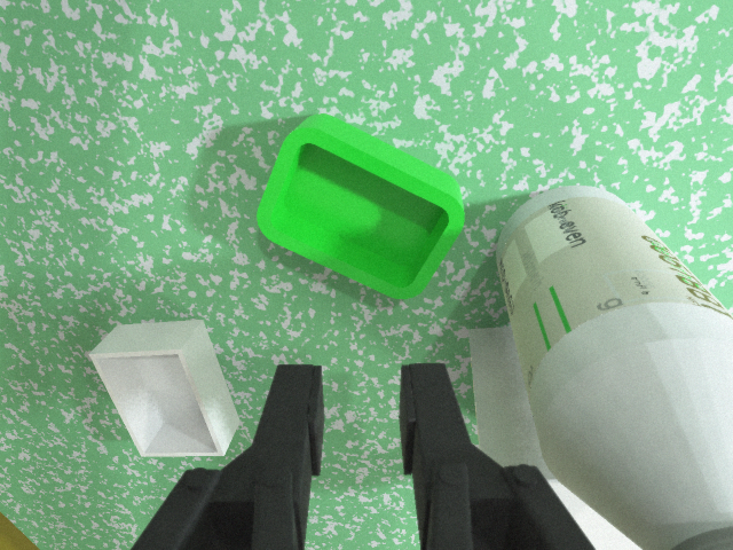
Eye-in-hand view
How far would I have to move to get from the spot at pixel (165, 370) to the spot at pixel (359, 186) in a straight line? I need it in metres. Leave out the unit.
0.17

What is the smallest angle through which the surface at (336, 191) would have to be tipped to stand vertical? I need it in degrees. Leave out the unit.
90

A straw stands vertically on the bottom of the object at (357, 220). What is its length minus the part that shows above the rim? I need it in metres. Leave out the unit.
0.02

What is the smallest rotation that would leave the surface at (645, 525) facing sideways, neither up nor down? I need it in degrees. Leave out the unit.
31

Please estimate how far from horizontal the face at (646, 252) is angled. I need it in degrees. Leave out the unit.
90

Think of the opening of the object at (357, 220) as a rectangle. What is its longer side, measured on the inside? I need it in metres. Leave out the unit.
0.07

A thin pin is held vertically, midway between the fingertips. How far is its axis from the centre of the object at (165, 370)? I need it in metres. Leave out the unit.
0.17

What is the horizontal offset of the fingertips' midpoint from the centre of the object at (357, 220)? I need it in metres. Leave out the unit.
0.02

